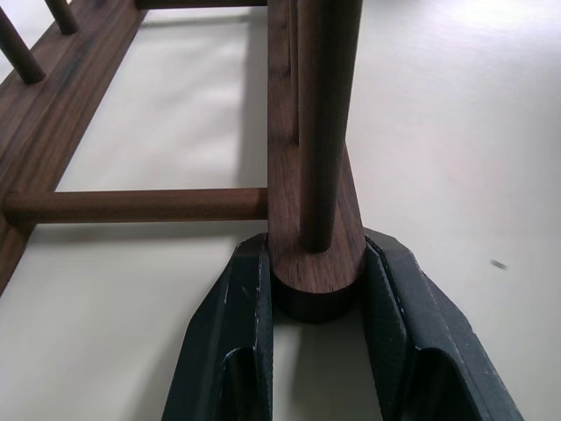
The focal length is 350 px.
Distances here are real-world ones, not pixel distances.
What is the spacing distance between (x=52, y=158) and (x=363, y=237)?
0.118 m

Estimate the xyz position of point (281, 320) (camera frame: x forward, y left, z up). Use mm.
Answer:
(95, 0, -30)

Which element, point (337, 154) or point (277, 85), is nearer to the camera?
point (337, 154)

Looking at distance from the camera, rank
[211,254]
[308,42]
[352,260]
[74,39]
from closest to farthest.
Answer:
[308,42]
[352,260]
[211,254]
[74,39]

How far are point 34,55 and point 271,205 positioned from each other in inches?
5.77

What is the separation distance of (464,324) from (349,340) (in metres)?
0.036

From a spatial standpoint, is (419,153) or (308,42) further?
(419,153)

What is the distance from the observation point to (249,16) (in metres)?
0.215

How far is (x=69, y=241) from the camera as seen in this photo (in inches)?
4.67

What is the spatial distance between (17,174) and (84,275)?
4.5cm

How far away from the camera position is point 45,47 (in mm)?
162

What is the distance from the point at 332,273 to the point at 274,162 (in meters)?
0.040

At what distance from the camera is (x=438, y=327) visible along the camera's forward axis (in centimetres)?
6.1

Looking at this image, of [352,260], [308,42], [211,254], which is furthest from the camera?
[211,254]

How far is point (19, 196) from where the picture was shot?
0.373ft

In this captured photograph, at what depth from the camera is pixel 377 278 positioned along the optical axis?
0.244 ft

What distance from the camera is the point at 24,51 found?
13.9cm

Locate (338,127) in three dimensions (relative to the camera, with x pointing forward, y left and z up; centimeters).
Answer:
(5.9, -1.0, 1.4)

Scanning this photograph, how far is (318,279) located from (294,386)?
2.9 centimetres

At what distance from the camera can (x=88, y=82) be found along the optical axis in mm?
154

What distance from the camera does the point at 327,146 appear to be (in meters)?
0.060

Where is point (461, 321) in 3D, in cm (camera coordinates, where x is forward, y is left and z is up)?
(6.3, -3.3, -2.0)
